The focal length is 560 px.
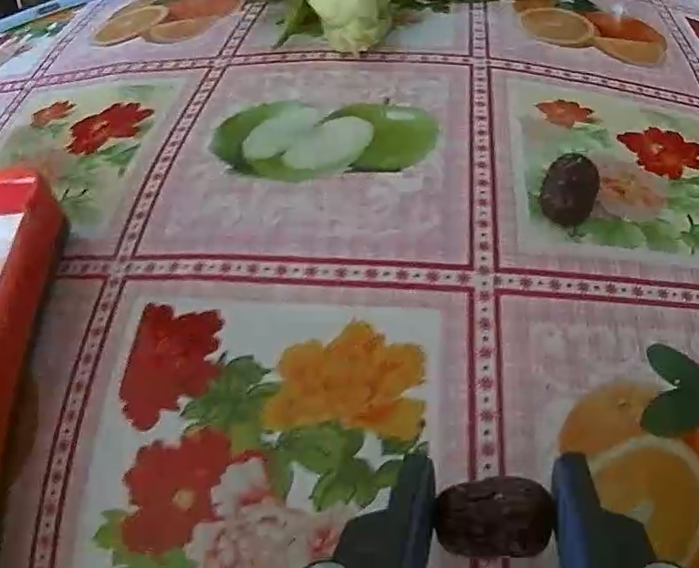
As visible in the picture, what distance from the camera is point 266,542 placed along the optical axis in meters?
0.13

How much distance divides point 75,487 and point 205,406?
4.6 cm

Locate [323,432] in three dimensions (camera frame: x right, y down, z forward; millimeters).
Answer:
(-8, 38, 142)

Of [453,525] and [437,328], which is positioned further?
[437,328]

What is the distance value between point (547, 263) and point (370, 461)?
3.27 inches

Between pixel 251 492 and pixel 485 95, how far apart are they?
177mm

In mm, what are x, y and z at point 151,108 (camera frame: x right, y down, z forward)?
(-92, -78, 232)

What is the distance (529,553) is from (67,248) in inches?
7.04

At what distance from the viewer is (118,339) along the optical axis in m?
0.16

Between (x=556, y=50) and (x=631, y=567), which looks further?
(x=556, y=50)

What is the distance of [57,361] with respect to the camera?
0.16 m

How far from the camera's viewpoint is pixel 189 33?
272 millimetres

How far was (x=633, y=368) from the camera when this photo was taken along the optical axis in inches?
5.73

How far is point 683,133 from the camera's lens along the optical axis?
20.9 cm

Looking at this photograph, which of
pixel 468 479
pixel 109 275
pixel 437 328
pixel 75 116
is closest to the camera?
pixel 468 479

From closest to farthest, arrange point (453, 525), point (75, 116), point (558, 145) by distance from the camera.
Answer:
point (453, 525) → point (558, 145) → point (75, 116)

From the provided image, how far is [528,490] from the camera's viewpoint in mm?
105

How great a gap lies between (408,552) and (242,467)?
66 mm

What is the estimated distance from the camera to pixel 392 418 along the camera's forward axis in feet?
0.47

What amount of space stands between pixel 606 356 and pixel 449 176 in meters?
0.08

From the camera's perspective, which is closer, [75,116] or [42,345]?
[42,345]

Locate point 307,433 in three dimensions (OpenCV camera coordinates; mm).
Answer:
(-12, 38, 142)

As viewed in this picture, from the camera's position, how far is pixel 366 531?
0.09m
